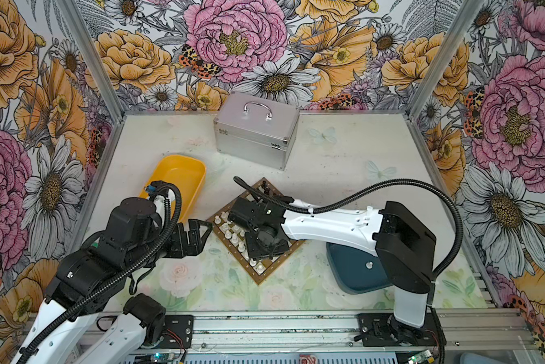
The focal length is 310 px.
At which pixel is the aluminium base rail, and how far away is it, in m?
(340, 332), 0.767 m
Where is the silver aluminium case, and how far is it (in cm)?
(245, 126), 99.3 cm
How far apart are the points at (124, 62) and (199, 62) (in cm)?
26.9
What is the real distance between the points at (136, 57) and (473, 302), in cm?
125.0
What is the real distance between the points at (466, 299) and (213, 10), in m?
1.079
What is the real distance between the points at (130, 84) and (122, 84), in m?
0.028
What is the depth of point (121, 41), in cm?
104.5
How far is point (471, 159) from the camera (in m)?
0.956
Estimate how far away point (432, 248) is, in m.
0.501
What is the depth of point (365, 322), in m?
0.760
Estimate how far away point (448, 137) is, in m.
1.077
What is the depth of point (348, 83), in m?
1.195
